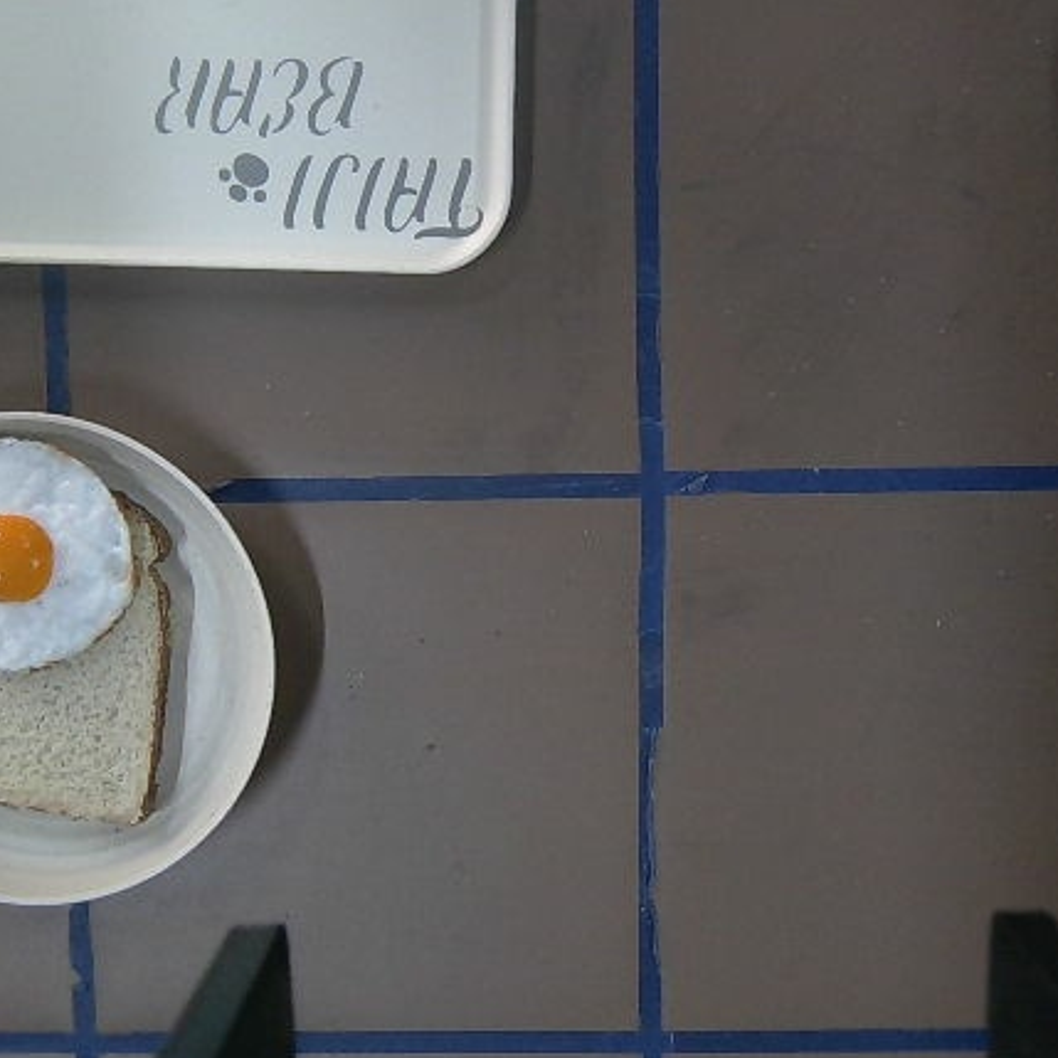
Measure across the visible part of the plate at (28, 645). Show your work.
Physical span ≈ 19.8 cm
Opposite edges: (28, 413), (28, 903)
Span in the image = 903 − 413 = 490 px
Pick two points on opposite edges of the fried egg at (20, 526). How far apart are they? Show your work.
Physical span ≈ 9.1 cm
Opposite edges: (20, 440), (20, 669)
Span in the image = 669 − 440 = 229 px
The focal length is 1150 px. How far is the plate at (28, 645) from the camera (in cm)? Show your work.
Depth = focal length × physical span ÷ span in the image = 1150 × 19.8 ÷ 490 = 46.5 cm
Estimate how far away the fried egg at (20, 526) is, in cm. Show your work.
Depth = focal length × physical span ÷ span in the image = 1150 × 9.1 ÷ 229 = 45.7 cm
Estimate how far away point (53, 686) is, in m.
0.461
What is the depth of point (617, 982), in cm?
48.4
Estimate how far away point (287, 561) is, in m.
0.475
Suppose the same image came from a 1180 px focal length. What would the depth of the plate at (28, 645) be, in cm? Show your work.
Depth = focal length × physical span ÷ span in the image = 1180 × 19.8 ÷ 490 = 47.7 cm
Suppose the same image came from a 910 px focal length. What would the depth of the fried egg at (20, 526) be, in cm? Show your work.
Depth = focal length × physical span ÷ span in the image = 910 × 9.1 ÷ 229 = 36.2 cm
